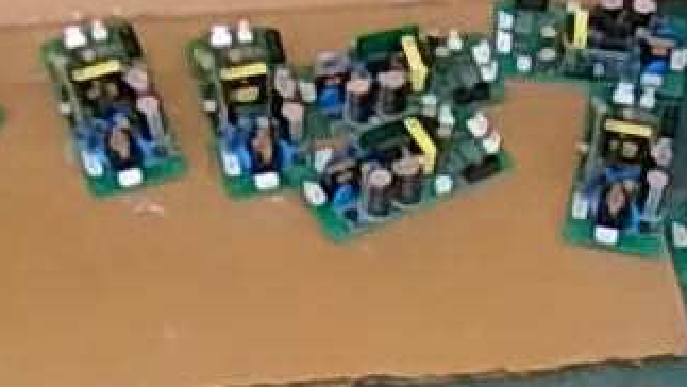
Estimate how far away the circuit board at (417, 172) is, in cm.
73.5
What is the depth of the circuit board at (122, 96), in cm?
74.6
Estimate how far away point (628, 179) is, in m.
0.735
